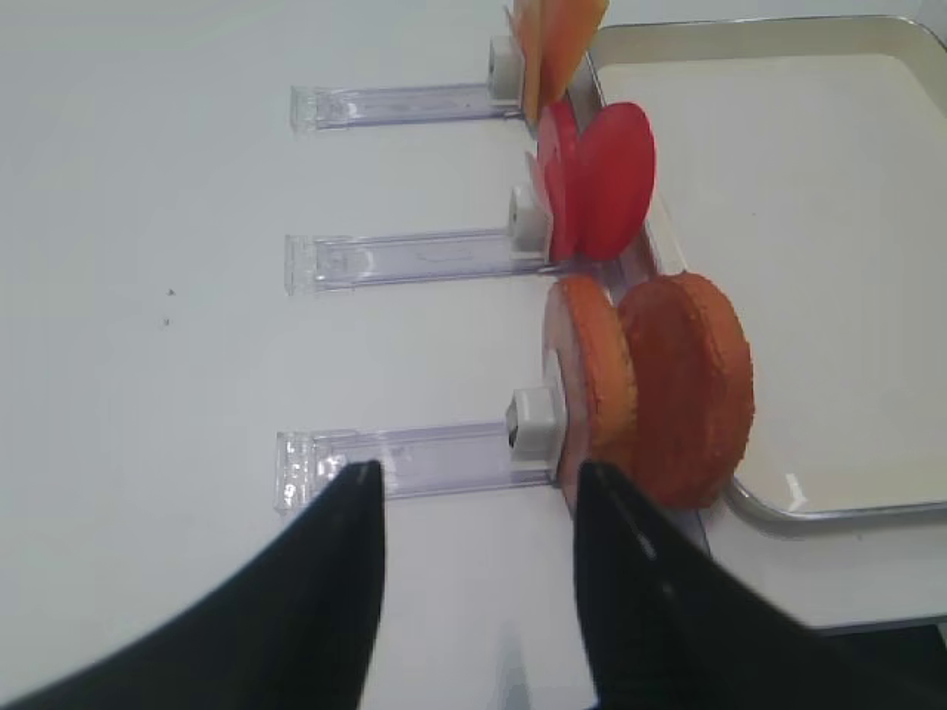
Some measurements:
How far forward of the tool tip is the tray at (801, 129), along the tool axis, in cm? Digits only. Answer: 39.1
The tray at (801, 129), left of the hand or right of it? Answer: right
